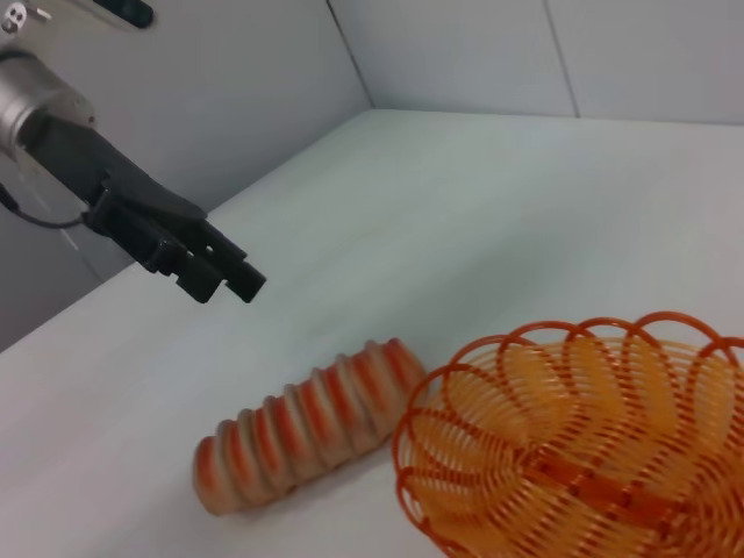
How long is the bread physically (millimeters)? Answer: Around 142 mm.
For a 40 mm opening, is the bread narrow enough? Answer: No.
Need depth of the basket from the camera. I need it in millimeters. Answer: Around 329 mm.
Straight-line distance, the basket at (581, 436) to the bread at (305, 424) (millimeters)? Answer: Around 145 mm.
